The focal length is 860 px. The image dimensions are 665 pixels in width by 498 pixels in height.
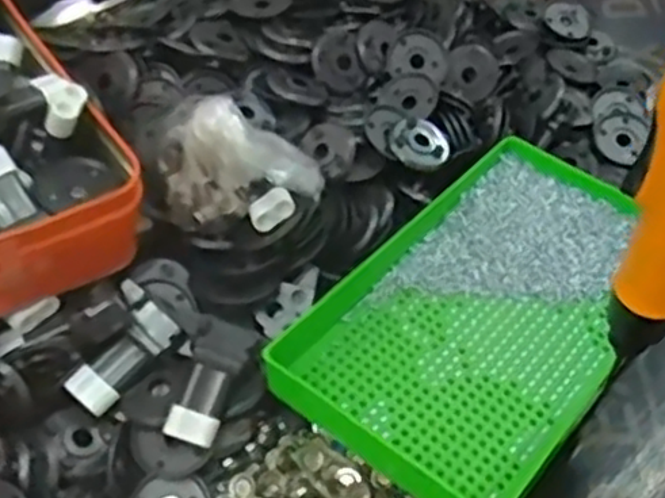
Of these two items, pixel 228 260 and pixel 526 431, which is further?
pixel 228 260

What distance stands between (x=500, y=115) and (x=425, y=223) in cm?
9.9

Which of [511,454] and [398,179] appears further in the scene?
[398,179]

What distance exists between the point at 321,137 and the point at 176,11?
16.1cm

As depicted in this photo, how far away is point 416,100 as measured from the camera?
1.910ft

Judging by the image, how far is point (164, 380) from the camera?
46.8cm

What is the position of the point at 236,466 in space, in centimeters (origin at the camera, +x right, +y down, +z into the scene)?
(-5.1, 11.7, 46.4)

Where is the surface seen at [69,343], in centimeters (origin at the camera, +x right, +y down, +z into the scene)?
(-13.5, 4.9, 45.5)

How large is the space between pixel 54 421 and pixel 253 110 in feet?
0.720

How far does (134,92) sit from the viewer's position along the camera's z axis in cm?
53.2

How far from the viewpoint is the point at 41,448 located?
44.1cm

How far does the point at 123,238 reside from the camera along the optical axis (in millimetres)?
463

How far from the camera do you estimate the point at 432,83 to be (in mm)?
579

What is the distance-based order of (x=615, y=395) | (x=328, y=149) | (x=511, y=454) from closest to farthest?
1. (x=511, y=454)
2. (x=615, y=395)
3. (x=328, y=149)

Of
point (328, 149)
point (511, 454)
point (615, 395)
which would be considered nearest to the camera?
point (511, 454)

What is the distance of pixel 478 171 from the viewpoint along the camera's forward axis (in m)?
0.562

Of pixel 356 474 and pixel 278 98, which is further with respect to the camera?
pixel 278 98

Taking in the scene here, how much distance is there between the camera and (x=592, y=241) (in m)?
0.525

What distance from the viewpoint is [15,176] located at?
440 millimetres

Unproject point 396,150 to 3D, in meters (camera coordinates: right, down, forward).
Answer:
(0.041, -0.063, 0.546)

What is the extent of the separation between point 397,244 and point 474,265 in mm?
49

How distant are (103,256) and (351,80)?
22.2 centimetres

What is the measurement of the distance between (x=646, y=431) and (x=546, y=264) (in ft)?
0.373
